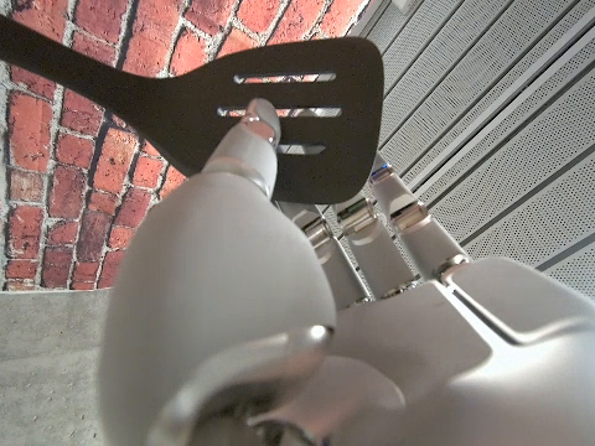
For the spot at pixel (409, 145) versus the spot at pixel (153, 21), the deeper object is the spot at pixel (409, 145).
Looking through the camera, the spot at pixel (590, 289) is about 886 mm away.
In this image, the depth of the spot at pixel (546, 37) is roughly 1032 mm.
